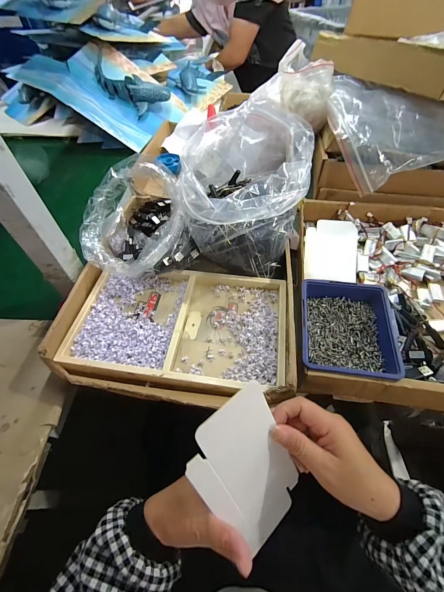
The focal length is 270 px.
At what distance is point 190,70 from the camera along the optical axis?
961 mm

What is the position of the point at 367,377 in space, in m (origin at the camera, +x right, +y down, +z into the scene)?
(0.181, 0.101, 0.329)

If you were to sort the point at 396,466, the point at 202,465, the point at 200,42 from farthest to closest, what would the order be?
the point at 200,42 > the point at 396,466 > the point at 202,465

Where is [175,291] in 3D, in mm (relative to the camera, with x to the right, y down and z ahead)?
(-83, -9, 470)

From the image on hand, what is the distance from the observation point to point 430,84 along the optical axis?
0.430 metres

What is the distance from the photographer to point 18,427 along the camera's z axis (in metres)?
0.359

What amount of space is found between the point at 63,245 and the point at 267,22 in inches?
51.05

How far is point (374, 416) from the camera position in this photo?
2.997 feet

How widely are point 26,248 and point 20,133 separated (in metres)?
0.766

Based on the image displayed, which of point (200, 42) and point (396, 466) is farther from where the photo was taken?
point (200, 42)

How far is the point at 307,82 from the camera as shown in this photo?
0.538 m

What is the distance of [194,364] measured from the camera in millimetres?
388

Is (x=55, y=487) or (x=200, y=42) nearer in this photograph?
(x=55, y=487)

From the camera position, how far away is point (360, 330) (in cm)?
39.0

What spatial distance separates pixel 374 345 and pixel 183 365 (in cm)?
27.3

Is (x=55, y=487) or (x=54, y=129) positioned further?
(x=54, y=129)

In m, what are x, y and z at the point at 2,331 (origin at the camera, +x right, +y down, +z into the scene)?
(-0.365, 0.058, 0.439)

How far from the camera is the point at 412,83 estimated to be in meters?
0.459

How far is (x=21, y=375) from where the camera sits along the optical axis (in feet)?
1.304

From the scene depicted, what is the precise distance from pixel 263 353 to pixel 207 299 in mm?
135

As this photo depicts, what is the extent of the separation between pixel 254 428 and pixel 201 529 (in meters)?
0.090

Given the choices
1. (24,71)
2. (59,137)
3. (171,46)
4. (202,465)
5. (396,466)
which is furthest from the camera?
(171,46)

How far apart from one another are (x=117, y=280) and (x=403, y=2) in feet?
2.658
